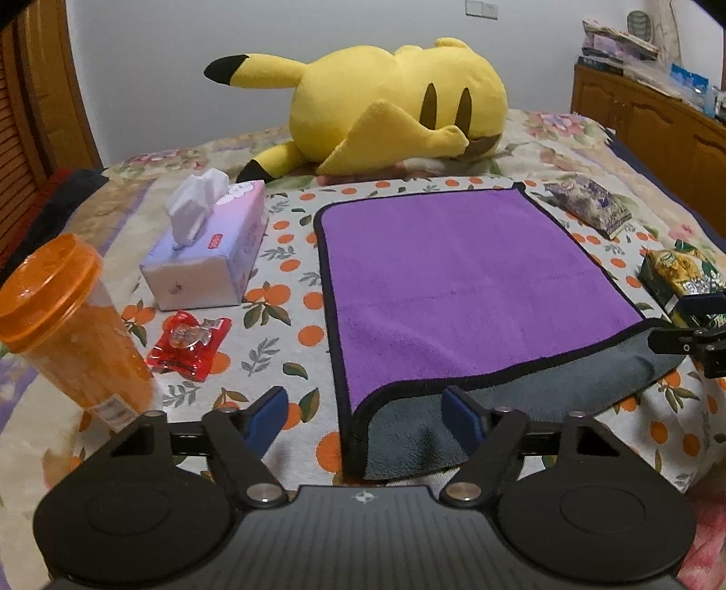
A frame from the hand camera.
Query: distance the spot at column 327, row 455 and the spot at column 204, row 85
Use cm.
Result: About 165.7 cm apart.
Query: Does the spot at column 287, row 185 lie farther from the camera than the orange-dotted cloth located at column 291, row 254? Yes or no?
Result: Yes.
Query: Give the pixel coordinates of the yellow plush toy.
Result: column 390, row 104
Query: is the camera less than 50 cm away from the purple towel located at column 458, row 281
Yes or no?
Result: Yes.
